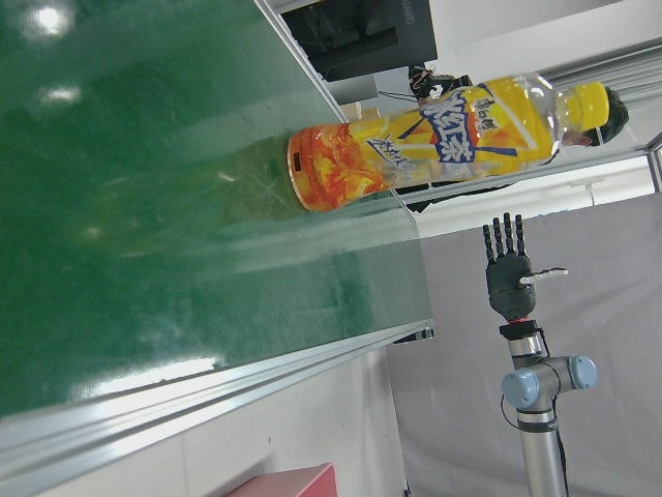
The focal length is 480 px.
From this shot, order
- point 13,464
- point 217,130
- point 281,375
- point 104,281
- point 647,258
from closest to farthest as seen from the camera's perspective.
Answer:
point 13,464
point 104,281
point 217,130
point 281,375
point 647,258

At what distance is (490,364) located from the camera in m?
1.469

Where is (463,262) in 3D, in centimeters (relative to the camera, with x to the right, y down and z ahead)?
(42.0, 4.6, 152.6)

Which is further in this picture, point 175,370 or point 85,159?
point 175,370

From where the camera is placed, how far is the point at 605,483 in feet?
4.448

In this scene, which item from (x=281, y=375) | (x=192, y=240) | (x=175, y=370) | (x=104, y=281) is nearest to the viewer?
(x=104, y=281)

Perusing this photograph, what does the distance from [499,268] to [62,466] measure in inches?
46.04

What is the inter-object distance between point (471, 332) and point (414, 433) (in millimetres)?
375

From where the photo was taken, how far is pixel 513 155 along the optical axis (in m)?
0.330

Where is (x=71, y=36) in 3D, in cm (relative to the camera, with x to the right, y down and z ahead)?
(-8.5, -6.9, 15.5)

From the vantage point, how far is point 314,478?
0.566 meters

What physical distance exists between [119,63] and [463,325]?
1449mm

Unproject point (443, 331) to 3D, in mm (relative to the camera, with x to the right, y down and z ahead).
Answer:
(353, 267, 1520)

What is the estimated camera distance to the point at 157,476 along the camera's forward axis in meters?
0.455

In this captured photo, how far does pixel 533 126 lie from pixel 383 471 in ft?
3.827

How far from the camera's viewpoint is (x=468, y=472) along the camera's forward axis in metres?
1.483

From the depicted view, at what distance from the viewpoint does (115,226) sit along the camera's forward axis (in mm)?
159

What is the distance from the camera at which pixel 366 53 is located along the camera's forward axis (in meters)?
1.054

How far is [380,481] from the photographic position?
1.215m

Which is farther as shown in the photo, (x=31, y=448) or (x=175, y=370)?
(x=175, y=370)

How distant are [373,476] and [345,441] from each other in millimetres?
229

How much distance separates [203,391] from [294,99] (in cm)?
26.9

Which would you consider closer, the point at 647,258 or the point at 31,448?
the point at 31,448
